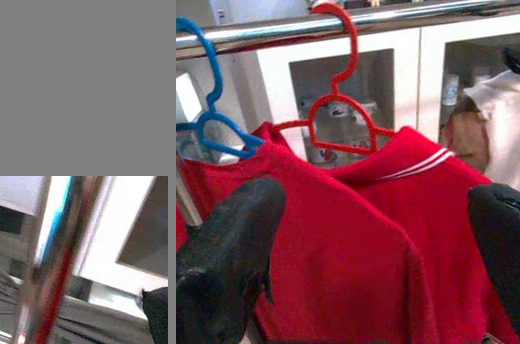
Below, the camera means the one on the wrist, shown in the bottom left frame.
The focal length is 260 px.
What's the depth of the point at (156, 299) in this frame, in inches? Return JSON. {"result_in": 3.9}
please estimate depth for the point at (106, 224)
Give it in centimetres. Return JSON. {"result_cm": 47.9}
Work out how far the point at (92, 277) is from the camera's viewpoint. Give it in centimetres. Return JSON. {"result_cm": 54.4}
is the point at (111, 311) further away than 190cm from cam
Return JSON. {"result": false}
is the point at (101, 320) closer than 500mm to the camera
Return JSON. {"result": false}
